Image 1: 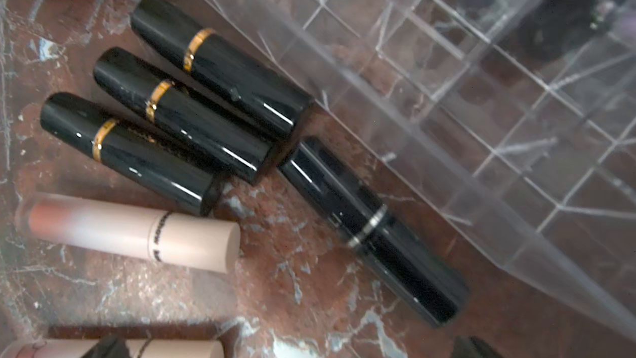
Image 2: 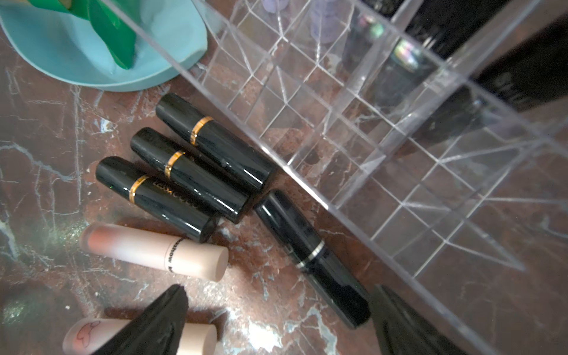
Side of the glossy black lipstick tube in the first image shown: right.
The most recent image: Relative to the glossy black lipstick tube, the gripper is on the right.
